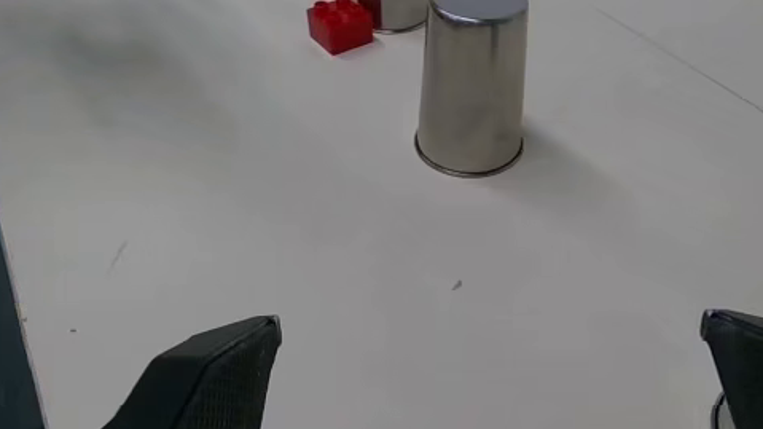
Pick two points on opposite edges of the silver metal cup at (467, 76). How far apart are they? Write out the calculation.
Physical size ≈ 4.8 cm
Endpoints: (424, 74), (524, 79)
Apparent size = √((524 − 424)² + (79 − 74)²) = 100 px
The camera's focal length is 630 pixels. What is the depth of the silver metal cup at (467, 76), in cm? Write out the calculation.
Depth = focal length × physical size / apparent size = 630 × 4.8 / 100 = 30.2 cm
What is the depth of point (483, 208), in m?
0.304
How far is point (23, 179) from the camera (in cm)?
31.4
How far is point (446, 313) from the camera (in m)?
0.261
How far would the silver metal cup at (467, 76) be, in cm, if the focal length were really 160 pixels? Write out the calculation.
Depth = focal length × physical size / apparent size = 160 × 4.8 / 100 = 7.7 cm
